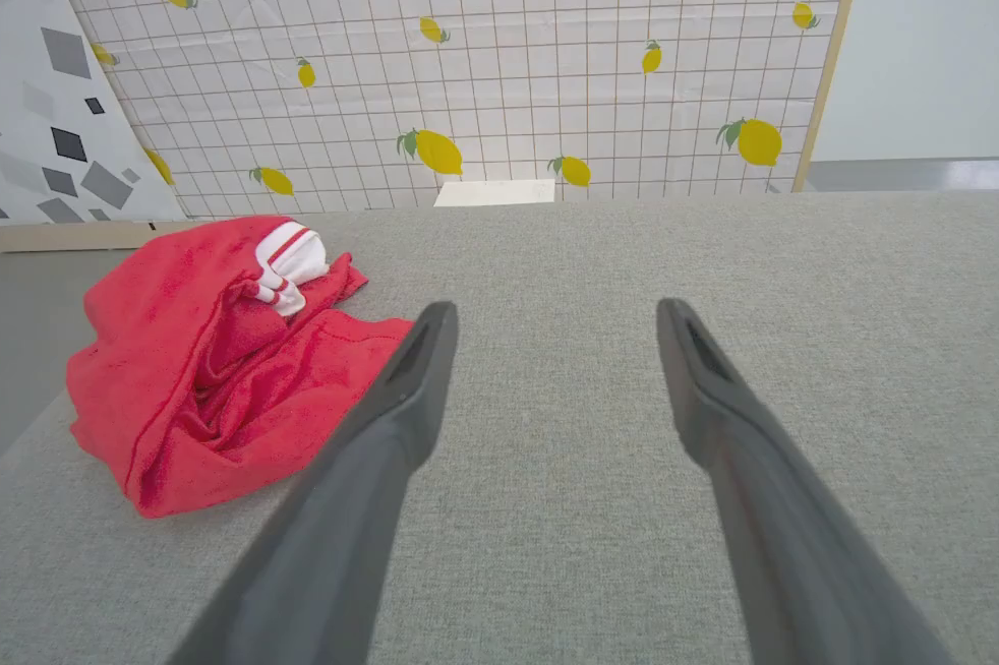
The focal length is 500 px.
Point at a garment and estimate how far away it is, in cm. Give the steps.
Location: (224, 373)
Edges: (103, 461), (325, 263)
Span in pixels = sqrt((325 - 103)^2 + (461 - 263)^2) = 297 px
True span ≈ 15.6 cm
Distance from the camera = focal length * true span / span in pixels = 500 * 15.6 / 297 = 26.3 cm
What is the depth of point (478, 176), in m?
0.962
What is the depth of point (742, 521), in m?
0.064
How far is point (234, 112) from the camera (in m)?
0.900
